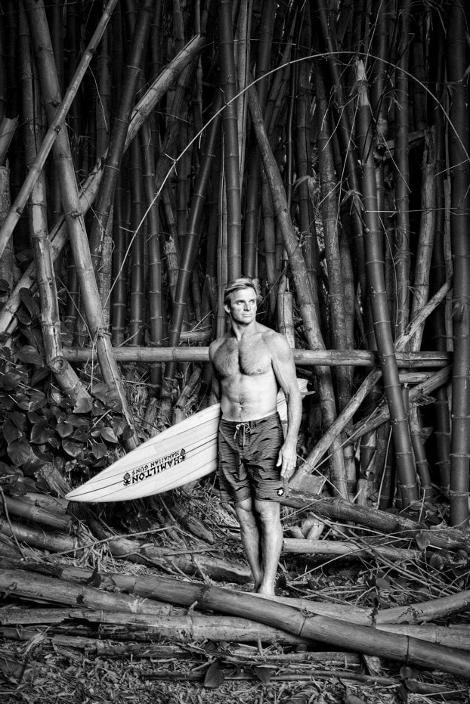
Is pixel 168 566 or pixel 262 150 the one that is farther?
pixel 262 150

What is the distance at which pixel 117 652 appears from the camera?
7.71 feet

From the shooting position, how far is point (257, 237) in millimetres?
4074

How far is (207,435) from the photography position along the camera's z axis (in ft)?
9.61

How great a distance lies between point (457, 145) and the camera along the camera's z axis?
3.67 meters

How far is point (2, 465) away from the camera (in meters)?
3.24

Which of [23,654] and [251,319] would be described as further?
[251,319]

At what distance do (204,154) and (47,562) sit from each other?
2.48 m

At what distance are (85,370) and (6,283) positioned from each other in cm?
67

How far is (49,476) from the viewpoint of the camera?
3.36 meters

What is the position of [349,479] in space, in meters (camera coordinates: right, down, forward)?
(0.70, 0.78, 3.91)

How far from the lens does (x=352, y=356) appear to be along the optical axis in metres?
3.62

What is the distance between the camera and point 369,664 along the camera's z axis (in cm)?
237

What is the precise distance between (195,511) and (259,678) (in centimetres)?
145

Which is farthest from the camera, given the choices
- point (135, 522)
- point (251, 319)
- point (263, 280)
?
point (263, 280)

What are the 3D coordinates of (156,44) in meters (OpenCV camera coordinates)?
(-0.49, -1.89, 3.91)

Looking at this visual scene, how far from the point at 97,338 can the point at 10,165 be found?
4.55ft

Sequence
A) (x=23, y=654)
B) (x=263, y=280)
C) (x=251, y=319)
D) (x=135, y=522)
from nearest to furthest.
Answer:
(x=23, y=654)
(x=251, y=319)
(x=135, y=522)
(x=263, y=280)

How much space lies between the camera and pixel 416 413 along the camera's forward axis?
389 cm

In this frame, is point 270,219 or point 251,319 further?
point 270,219

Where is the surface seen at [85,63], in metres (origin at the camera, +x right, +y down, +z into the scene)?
(-0.81, -1.56, 3.42)

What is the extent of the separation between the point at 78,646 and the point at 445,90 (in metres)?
3.54

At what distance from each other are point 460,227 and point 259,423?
1816 mm
